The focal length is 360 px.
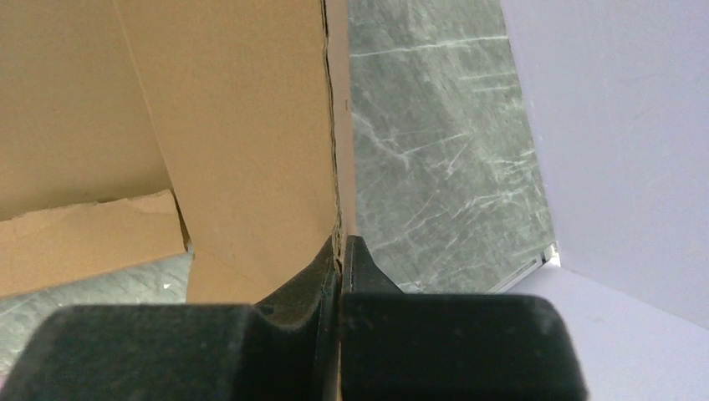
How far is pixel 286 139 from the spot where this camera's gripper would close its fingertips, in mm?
55

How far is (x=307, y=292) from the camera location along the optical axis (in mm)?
85

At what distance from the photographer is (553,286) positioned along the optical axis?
57.9cm

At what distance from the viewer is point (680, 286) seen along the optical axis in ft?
1.428

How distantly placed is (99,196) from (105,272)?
63 millimetres

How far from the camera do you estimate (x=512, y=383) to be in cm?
2.9

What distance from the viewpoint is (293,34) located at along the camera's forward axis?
0.439ft

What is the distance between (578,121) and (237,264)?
1.406 ft

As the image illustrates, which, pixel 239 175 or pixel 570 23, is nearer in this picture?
pixel 239 175

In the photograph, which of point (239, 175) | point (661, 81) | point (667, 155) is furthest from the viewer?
point (667, 155)

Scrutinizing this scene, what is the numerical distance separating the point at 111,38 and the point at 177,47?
108 mm

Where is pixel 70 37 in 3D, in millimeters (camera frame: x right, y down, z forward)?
(-214, -119, 264)

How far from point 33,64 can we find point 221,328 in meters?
0.342

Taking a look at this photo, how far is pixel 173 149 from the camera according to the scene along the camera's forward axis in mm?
272

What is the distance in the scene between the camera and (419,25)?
41.2 centimetres

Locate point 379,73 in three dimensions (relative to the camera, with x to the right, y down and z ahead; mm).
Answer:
(20, -140, 406)

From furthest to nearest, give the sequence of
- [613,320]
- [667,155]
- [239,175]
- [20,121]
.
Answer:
1. [613,320]
2. [667,155]
3. [20,121]
4. [239,175]

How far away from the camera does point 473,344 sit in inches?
1.22

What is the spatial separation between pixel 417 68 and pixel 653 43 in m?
0.225

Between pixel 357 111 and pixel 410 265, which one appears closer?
pixel 357 111

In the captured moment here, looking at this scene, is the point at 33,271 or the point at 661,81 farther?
the point at 661,81

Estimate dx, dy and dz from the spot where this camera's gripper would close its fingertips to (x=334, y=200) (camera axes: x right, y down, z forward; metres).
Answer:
(-0.006, -0.018, 0.008)

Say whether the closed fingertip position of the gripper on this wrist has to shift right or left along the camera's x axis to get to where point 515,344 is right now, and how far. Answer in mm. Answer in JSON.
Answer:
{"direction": "right", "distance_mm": 19}

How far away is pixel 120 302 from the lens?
35.4 centimetres

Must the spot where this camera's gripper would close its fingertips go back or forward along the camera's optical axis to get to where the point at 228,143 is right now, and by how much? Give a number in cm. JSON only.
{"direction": "forward", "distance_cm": 5.4}

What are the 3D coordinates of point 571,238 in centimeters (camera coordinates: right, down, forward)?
(32.5, 6.1, 55.6)

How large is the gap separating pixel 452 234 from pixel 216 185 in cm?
34.3
